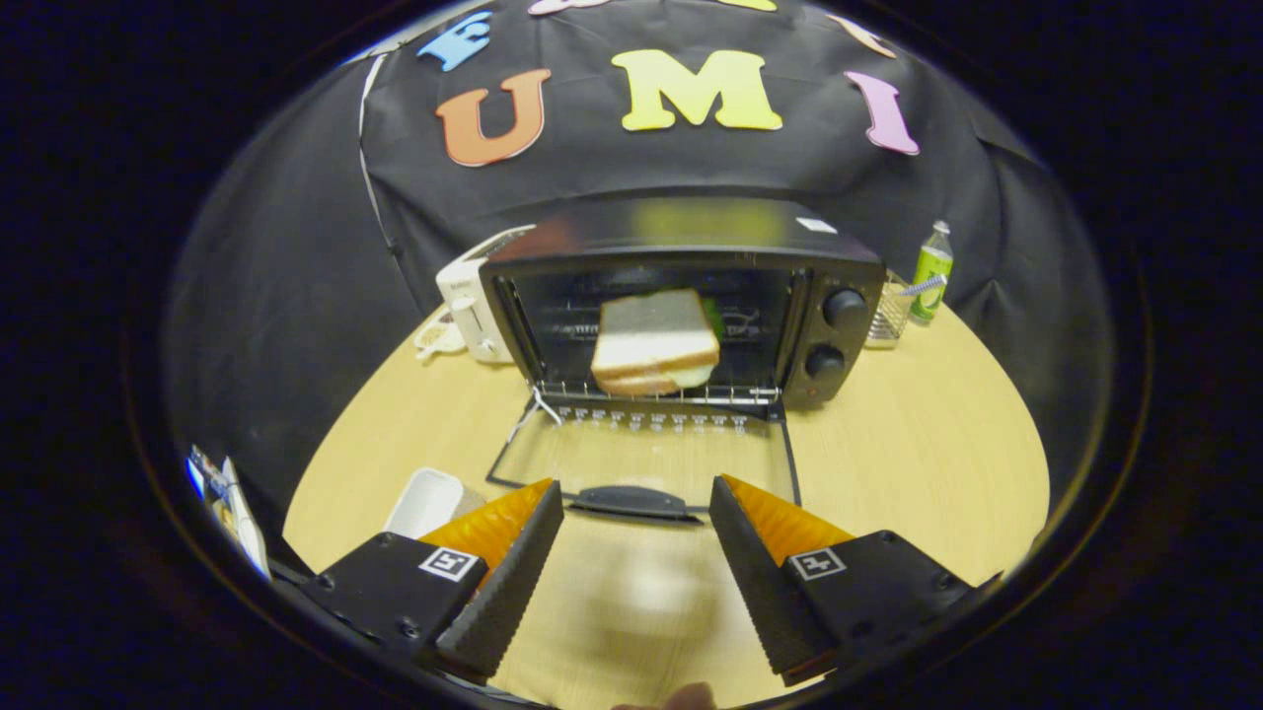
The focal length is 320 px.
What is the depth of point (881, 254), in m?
0.566
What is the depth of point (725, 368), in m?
0.309
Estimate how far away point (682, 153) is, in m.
0.510
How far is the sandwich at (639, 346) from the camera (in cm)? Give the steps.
Physical size ≈ 9.4 cm
Edge pixels: (594, 354), (714, 334)
Size in the image = √((714 - 594)² + (354 - 334)²) = 122 px
Distance from the camera = focal length × physical size / size in the image = 320 × 9.4 / 122 = 24.7 cm
